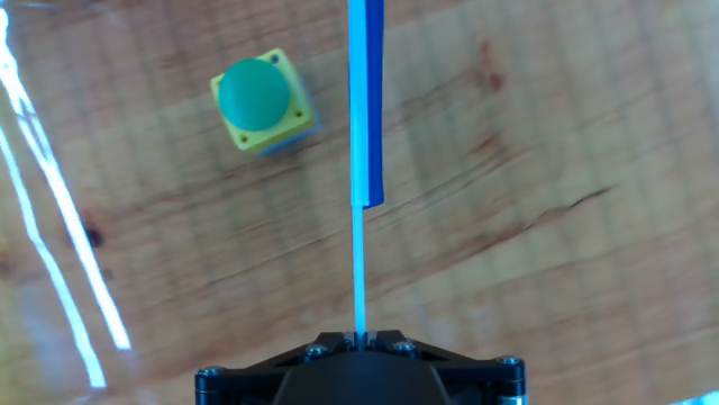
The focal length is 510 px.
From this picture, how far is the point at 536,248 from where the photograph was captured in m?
0.508

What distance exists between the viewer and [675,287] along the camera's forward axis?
1.647 feet

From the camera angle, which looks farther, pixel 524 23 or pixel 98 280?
pixel 98 280

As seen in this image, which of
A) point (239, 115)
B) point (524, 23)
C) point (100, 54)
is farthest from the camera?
point (100, 54)

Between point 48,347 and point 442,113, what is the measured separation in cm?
48.3

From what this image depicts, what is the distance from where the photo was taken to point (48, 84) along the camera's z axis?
0.533 m

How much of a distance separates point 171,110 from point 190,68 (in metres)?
0.048

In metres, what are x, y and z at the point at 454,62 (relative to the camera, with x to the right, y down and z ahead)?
(0.090, -0.145, 0.503)

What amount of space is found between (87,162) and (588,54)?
519 millimetres

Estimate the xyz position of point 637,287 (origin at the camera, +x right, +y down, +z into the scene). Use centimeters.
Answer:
(27.1, 7.7, 50.4)

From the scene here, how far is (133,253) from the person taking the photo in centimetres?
53.5

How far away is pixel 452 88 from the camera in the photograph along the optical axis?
1.656 ft

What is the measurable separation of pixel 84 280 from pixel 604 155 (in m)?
0.548

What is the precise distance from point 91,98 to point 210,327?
0.269m

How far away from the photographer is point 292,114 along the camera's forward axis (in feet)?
1.476

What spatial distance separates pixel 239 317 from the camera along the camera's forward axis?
0.531 meters

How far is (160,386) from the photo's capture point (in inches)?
21.22

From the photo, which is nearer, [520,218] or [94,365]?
[520,218]

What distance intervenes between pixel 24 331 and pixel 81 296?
0.077 meters

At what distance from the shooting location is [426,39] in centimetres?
50.4

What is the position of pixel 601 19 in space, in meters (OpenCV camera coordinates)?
(0.229, -0.183, 0.491)

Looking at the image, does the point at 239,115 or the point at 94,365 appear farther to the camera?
the point at 94,365

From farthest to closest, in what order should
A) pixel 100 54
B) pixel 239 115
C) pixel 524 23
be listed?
1. pixel 100 54
2. pixel 524 23
3. pixel 239 115
